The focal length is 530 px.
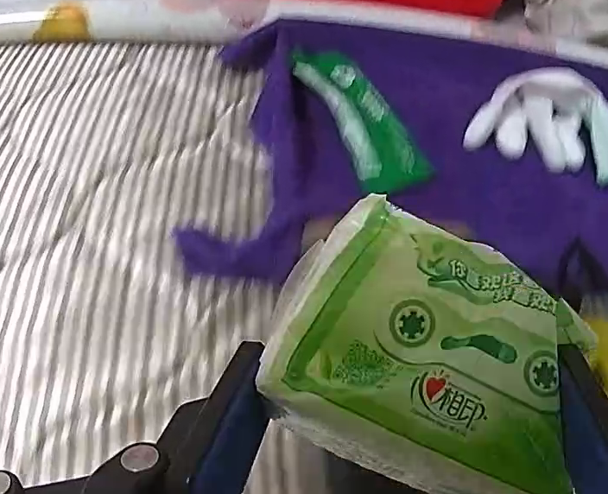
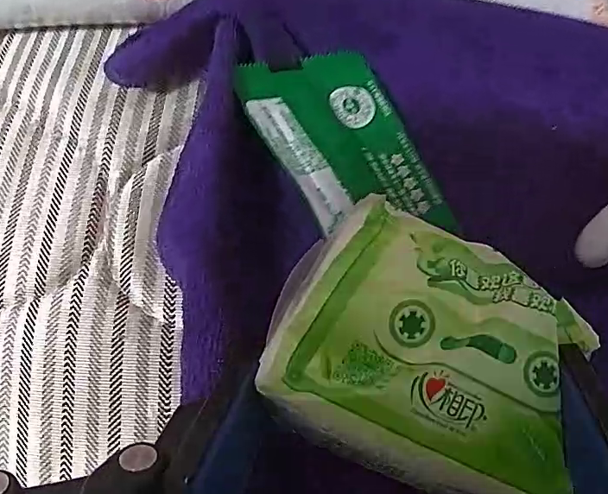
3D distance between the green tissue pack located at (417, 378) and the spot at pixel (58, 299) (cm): 12.2
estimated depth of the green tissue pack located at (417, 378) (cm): 9.8
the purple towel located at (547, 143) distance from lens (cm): 19.4
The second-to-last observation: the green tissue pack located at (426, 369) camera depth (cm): 10.1
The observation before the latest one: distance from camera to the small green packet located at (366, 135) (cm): 31.9
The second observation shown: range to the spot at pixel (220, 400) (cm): 9.5
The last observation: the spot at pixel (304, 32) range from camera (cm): 17.8
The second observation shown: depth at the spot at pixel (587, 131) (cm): 19.8
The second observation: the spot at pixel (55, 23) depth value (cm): 19.0
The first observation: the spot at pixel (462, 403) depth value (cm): 9.9
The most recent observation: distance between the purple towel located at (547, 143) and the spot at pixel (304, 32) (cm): 10.5
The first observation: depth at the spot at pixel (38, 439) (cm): 21.2
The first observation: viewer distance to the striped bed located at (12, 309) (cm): 24.7
